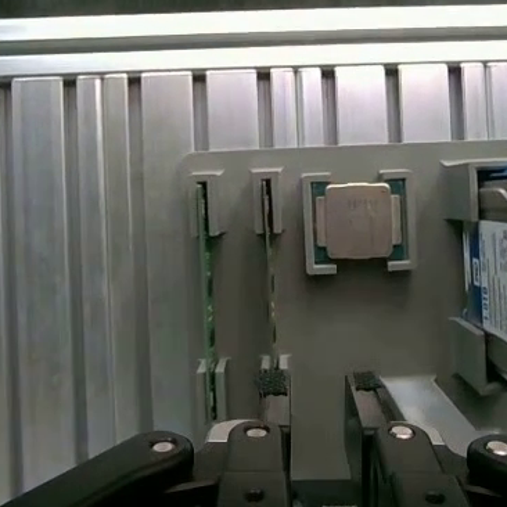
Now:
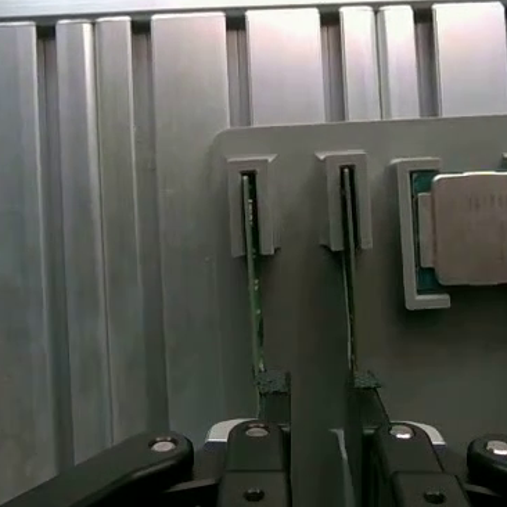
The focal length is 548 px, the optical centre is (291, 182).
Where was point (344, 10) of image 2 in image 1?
[273, 70]
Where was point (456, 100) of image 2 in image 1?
[349, 132]
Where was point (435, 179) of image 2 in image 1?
[327, 188]
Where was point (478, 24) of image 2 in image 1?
[366, 80]
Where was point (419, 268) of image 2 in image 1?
[316, 246]
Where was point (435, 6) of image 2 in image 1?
[337, 68]
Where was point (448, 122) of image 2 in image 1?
[338, 149]
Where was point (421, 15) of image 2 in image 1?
[327, 74]
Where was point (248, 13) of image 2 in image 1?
[208, 72]
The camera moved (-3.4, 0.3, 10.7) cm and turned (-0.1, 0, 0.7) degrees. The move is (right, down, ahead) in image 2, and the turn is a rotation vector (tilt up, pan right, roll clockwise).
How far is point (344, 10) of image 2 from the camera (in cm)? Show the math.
Same point in image 1: (273, 70)
Lens distortion: small
With the camera's turn undone = (273, 70) rotated by (0.1, 0, -0.7) degrees = (272, 69)
Shift in x = 272 - 344 = -72 px
Pixels from centre = 272 - 291 = -19 px
Depth = (focal length * move right - pixels from centre * move ahead) / shift = (548 * (-3.4) - (-19) * 10.7) / (-72) = (-1863.2 - (-203.3)) / (-72) = -1659.9 / (-72) = 23.1 cm
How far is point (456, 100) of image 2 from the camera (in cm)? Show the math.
Same point in image 1: (349, 132)
Lens distortion: small
With the camera's turn undone = (349, 132) rotated by (0.1, 0, -0.7) degrees = (348, 130)
Shift in x = 348 - 456 = -108 px
Pixels from centre = 348 - 291 = 57 px
Depth = (focal length * move right - pixels from centre * move ahead) / shift = (548 * (-3.4) - 57 * 10.7) / (-108) = (-1863.2 - 609.9) / (-108) = -2473.1 / (-108) = 22.9 cm
